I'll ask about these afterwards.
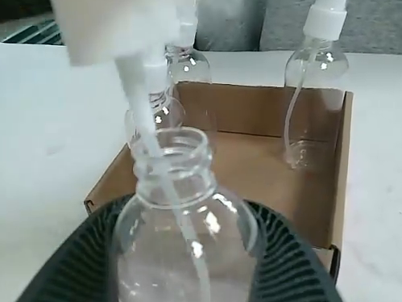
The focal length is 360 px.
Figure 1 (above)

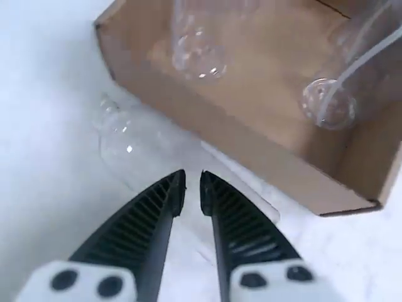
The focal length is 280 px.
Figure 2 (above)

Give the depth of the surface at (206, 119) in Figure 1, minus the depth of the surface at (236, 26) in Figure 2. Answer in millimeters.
102 millimetres.
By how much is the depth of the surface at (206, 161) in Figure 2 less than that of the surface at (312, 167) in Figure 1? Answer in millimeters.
123 millimetres.
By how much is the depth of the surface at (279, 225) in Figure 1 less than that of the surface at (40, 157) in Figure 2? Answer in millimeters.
71 millimetres.
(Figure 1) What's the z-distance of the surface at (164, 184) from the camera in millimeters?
~112 millimetres.
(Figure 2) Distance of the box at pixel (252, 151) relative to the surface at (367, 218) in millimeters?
~98 millimetres.
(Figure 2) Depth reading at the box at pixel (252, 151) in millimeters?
~175 millimetres.
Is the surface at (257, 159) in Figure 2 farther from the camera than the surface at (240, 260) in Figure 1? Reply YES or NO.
YES.
